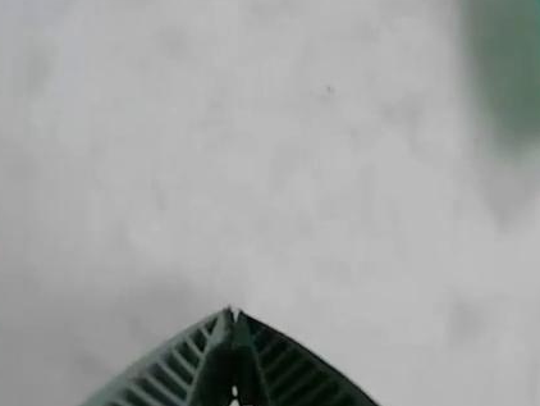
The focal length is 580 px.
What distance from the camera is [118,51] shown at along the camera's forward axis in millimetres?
183

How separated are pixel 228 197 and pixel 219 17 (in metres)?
0.057

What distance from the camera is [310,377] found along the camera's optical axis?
0.349 feet

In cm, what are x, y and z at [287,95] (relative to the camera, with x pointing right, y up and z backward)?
(0.5, 3.2, -17.6)

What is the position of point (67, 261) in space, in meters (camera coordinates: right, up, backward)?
(-0.060, -0.018, -0.172)

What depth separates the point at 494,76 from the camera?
0.175 m

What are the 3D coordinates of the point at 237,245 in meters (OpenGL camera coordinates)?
(-0.010, -0.012, -0.169)

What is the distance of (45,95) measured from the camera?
18.2 cm

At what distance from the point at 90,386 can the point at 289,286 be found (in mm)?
64

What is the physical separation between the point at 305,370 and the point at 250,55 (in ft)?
0.344

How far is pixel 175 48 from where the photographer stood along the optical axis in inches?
7.14

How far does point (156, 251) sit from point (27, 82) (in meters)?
0.069

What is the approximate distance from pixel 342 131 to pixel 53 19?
0.323 feet

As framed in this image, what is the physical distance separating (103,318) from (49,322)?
1.6 cm

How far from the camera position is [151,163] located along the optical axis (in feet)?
0.575

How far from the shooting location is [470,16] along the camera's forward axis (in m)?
0.178

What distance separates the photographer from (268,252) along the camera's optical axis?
0.551 ft

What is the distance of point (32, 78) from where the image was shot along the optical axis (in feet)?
0.602
